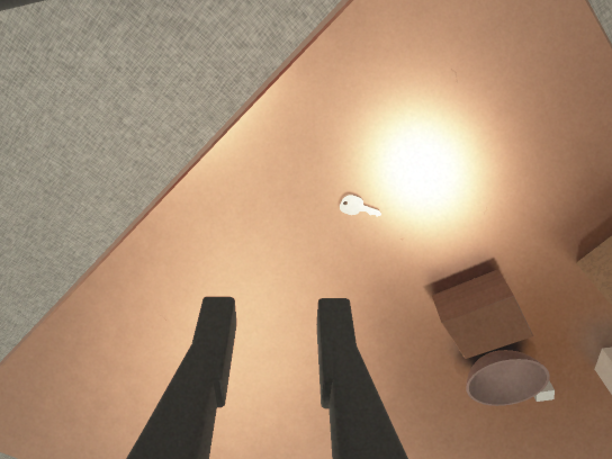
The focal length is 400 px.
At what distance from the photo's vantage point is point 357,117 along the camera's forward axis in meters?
0.32

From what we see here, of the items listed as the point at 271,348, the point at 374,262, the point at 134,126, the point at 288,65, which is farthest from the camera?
the point at 134,126

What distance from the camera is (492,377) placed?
50.9cm

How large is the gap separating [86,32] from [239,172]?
80.1cm

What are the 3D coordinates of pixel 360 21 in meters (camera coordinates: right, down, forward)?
(0.038, -0.143, 0.274)

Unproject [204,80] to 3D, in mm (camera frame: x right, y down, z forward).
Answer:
(-245, -358, 948)

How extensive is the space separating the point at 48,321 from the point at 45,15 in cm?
76.2

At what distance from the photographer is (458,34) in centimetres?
28.0

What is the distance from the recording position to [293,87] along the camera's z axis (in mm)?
300

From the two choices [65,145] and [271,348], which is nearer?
[271,348]

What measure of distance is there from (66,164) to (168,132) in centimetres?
31.2

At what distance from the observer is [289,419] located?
0.58 m

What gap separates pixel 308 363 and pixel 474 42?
15.22 inches

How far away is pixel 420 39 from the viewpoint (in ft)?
0.92

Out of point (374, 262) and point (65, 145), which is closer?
point (374, 262)

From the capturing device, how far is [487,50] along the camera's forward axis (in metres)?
0.29

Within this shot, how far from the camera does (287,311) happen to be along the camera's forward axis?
0.45 metres
